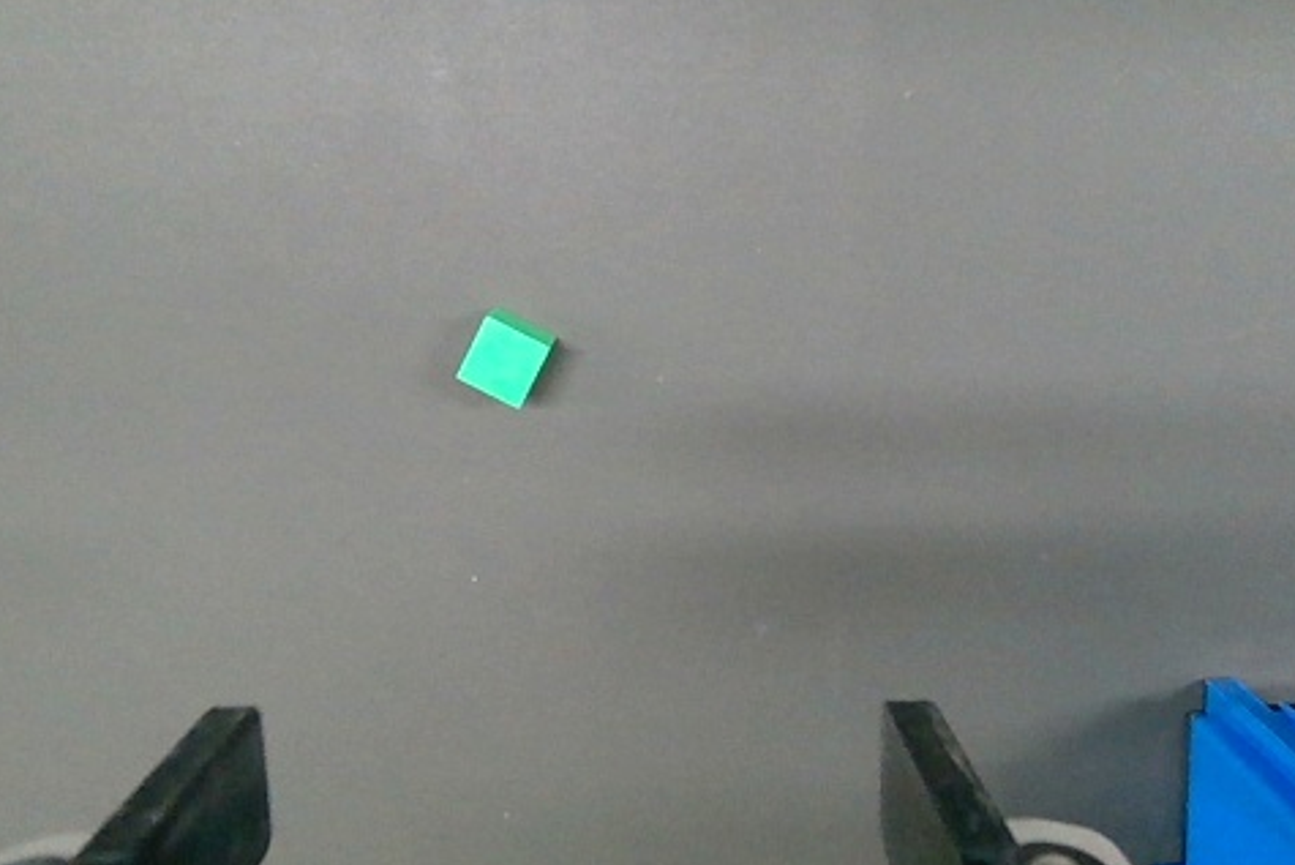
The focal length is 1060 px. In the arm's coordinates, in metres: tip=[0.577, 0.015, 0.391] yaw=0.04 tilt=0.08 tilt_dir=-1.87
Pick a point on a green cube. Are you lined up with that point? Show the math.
Green cube: at (505, 361)
Going straight down, the gripper lands at: (644, 371)
Offset right in the image ≈ -0.071 m
Offset up in the image ≈ 0.009 m
Image right, in the arm's axes = (cos(yaw), sin(yaw)) = (cos(0.04), sin(0.04)) = (0.999, 0.040)
Image up, in the arm's axes = (-sin(yaw), cos(yaw)) = (-0.040, 0.999)
Move = offset right × image right + offset up × image up = -0.071 × (0.999, 0.040) + 0.009 × (-0.040, 0.999) = (-0.071, 0.006) m
Goal = tip + move = (0.577, 0.015) + (-0.071, 0.006) = (0.506, 0.021) m
Length of the move = √((-0.071)² + 0.006²) = 0.071 m
Lined up (within 0.02 m)? 0.071 ≥ 0.02, so no
